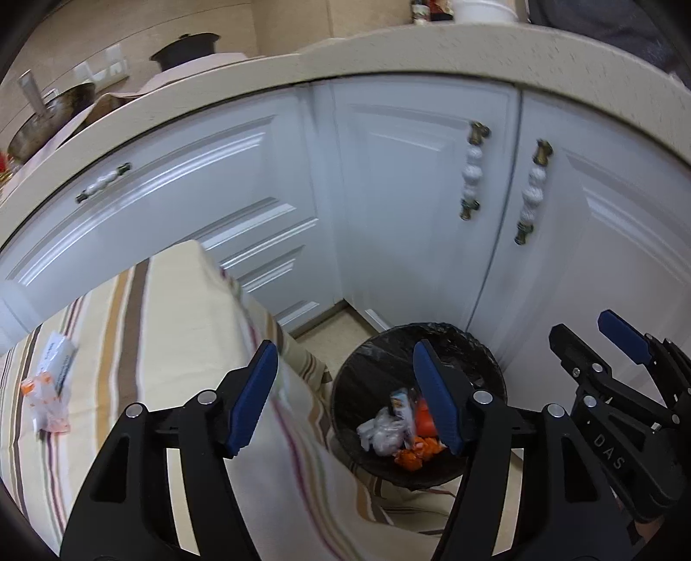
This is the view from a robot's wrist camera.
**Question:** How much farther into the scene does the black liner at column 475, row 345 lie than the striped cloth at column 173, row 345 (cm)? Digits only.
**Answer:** 21.7

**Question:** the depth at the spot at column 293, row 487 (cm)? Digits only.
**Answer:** 12.7

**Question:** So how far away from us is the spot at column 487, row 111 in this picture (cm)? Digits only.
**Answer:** 21.0

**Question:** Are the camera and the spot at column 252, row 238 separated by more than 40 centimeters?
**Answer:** yep

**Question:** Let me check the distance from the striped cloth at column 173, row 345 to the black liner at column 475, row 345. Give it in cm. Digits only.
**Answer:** 42.0

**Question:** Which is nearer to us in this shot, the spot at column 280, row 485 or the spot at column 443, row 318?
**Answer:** spot at column 280, row 485

